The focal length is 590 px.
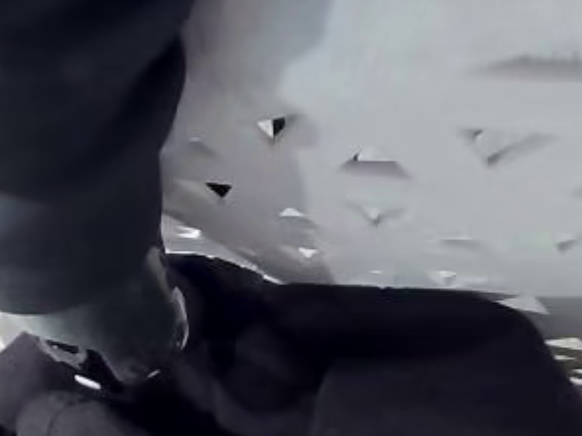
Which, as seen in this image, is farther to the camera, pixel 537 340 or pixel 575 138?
pixel 537 340

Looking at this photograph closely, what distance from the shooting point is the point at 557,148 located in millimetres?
66

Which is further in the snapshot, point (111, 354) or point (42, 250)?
point (111, 354)

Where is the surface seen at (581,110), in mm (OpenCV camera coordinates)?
(28, -10, 61)

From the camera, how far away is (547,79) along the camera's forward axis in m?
0.059

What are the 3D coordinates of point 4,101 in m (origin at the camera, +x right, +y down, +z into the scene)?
(-0.024, -0.010, 0.048)

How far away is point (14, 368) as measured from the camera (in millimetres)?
133

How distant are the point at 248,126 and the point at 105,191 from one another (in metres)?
0.022

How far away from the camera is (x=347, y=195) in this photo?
0.084 meters

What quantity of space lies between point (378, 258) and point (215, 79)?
0.043 meters

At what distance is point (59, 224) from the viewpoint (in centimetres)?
6.1

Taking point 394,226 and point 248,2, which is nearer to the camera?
point 248,2

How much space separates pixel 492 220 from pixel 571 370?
2.35 inches

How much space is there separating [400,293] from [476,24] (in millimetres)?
57

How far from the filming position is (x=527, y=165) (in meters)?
0.070

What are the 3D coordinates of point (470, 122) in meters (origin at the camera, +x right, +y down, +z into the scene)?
(0.019, -0.010, 0.066)

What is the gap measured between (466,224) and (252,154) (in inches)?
1.19

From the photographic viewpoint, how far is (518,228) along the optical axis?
0.268ft

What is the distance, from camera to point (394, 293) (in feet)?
0.342

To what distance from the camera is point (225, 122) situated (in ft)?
0.250
